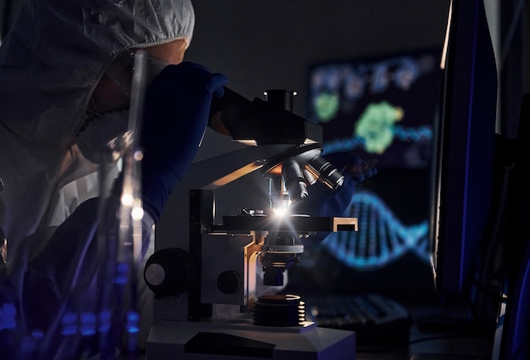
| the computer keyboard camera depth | 5.1 feet |
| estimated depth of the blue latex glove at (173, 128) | 4.2 feet |
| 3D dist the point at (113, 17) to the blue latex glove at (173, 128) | 0.8 feet |
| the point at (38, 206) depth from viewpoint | 4.8 feet |
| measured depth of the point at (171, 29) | 4.8 feet |
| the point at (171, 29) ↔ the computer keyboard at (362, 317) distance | 2.1 feet |
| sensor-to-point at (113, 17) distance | 4.5 feet |
